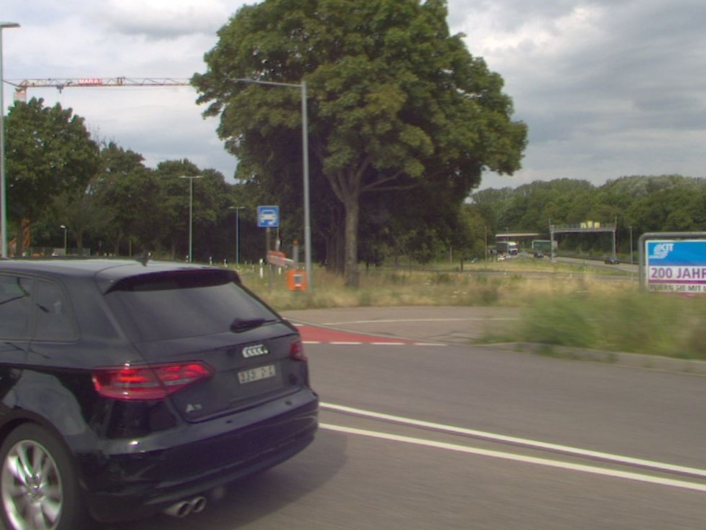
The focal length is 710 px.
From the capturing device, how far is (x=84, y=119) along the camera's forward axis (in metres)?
61.8

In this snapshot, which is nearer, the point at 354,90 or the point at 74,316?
the point at 74,316

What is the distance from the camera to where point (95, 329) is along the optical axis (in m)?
3.39

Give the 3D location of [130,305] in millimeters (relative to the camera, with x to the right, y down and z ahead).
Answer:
(-1052, 181, 3293)

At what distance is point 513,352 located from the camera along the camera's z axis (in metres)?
11.0

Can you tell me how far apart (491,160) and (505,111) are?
2.64 metres

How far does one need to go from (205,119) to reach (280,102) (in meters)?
7.15

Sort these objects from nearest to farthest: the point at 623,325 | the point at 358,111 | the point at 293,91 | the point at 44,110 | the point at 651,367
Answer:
1. the point at 651,367
2. the point at 623,325
3. the point at 358,111
4. the point at 293,91
5. the point at 44,110

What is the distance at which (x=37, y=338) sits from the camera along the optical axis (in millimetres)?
3874

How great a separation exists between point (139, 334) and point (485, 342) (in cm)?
886

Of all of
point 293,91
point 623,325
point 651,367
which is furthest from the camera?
point 293,91

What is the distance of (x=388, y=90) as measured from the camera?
22.6m

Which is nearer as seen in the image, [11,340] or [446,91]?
[11,340]

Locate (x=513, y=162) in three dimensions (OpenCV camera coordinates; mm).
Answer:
(5746, -3552, 25403)

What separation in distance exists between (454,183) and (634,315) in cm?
2638

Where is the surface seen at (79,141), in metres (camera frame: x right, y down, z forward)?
(-24.22, -10.54, 61.08)

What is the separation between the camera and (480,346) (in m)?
11.5

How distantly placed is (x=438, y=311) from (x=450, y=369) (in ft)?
25.6

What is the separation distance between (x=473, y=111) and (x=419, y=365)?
17.0m

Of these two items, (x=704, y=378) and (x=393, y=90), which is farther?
(x=393, y=90)

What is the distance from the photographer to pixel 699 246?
5268 centimetres

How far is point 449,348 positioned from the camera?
11.3 metres

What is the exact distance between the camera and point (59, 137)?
59.4 meters
